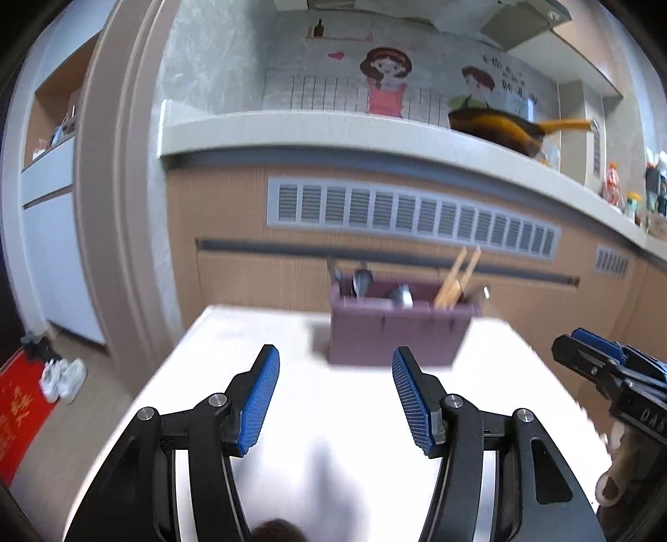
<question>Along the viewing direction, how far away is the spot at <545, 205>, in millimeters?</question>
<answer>About 363 mm</answer>
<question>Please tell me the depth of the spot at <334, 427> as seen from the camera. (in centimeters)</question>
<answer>About 23 cm</answer>
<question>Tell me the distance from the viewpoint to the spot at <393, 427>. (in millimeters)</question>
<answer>About 236 mm</answer>
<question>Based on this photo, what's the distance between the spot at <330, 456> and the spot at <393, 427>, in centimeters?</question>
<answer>About 8 cm</answer>
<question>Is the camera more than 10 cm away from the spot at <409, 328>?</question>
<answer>Yes</answer>
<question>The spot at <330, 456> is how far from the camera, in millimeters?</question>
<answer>About 200 mm</answer>
